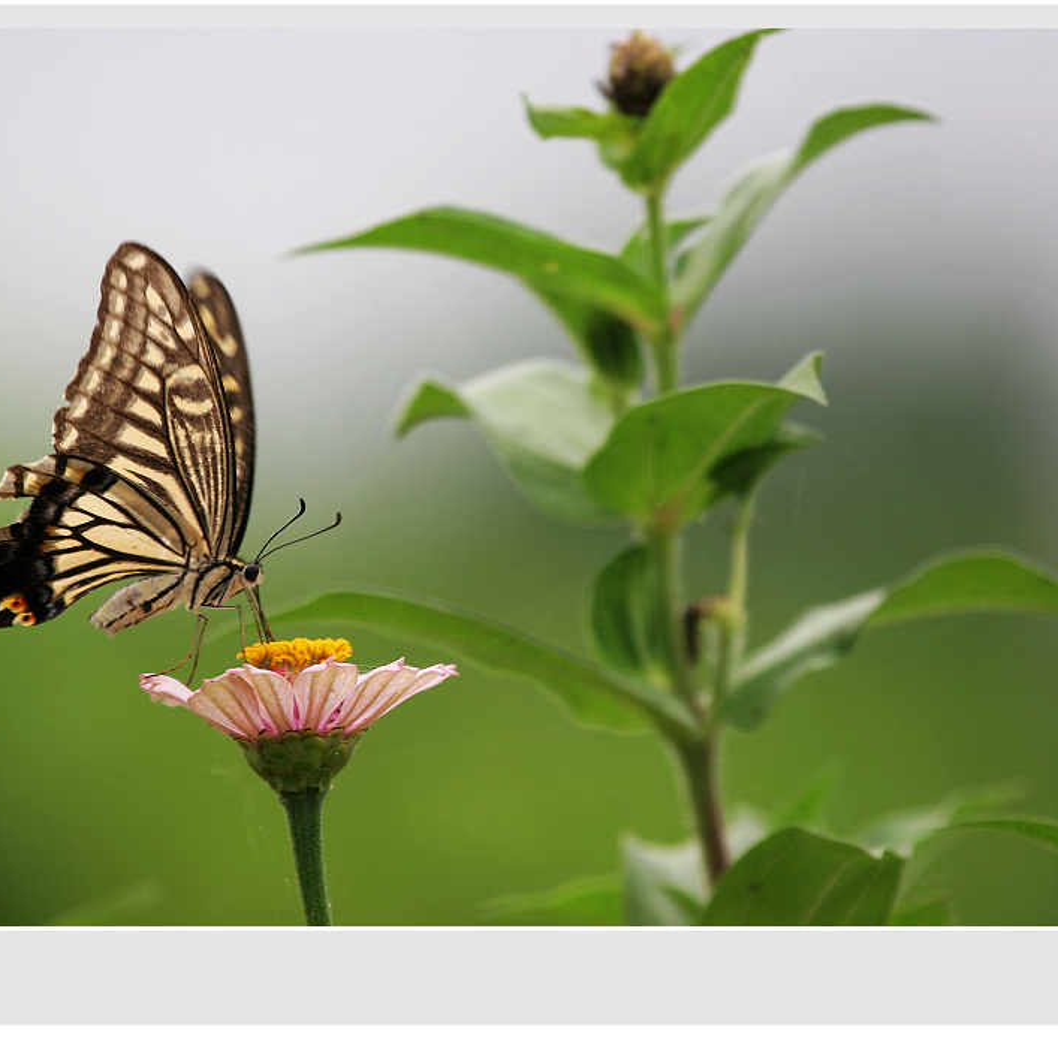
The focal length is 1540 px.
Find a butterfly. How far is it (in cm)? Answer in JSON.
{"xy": [130, 472], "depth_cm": 22.0}
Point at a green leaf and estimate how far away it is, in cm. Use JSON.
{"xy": [497, 654], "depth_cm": 23.8}
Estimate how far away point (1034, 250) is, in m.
0.260
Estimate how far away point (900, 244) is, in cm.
28.3
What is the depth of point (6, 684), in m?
0.258
